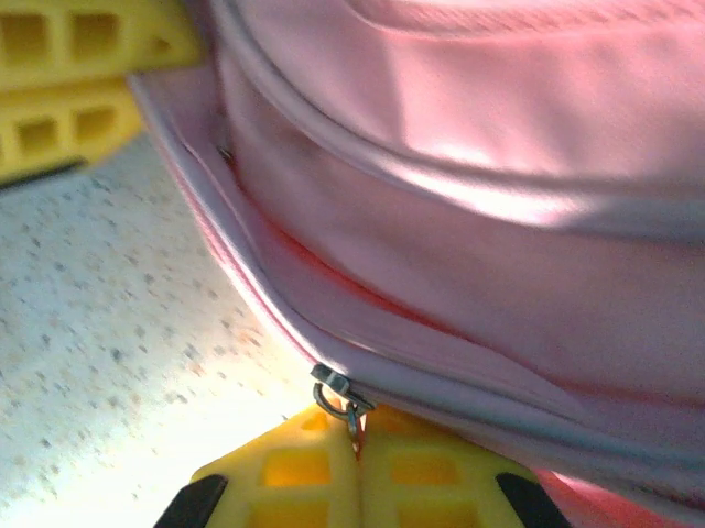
- Out of the spot at (x=520, y=306) and the spot at (x=35, y=243), which is closer in?
[A] the spot at (x=520, y=306)
[B] the spot at (x=35, y=243)
- [A] the spot at (x=520, y=306)
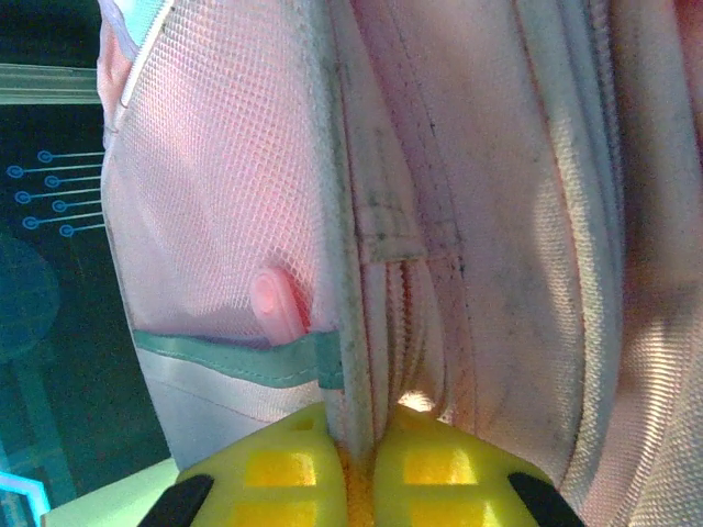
- Out of the spot at (x=397, y=445) and the spot at (x=43, y=38), which is closer in?
[A] the spot at (x=43, y=38)
[B] the spot at (x=397, y=445)
- [B] the spot at (x=397, y=445)
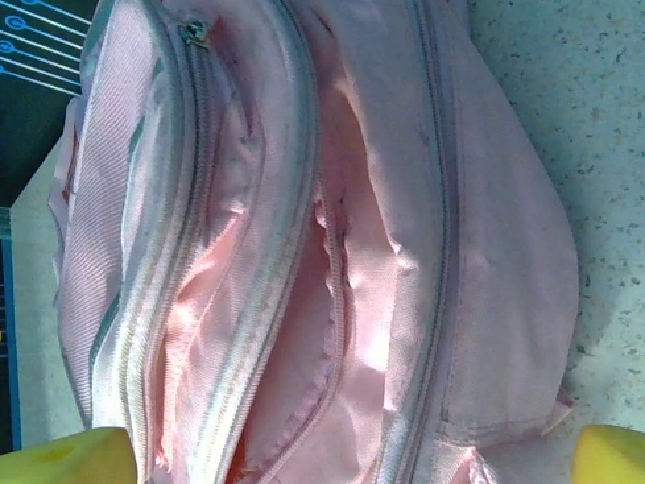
- Out of the spot at (x=327, y=247) and the spot at (x=123, y=468), which is closer in?
[A] the spot at (x=327, y=247)
[B] the spot at (x=123, y=468)
- [B] the spot at (x=123, y=468)
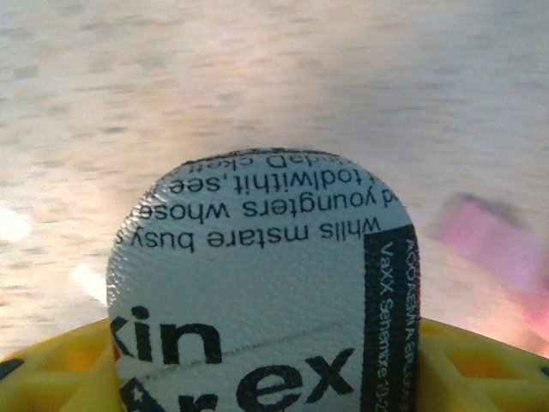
- Out of the spot at (x=48, y=215) and the spot at (x=454, y=319), which is closer in?
[A] the spot at (x=454, y=319)
[B] the spot at (x=48, y=215)
- [B] the spot at (x=48, y=215)
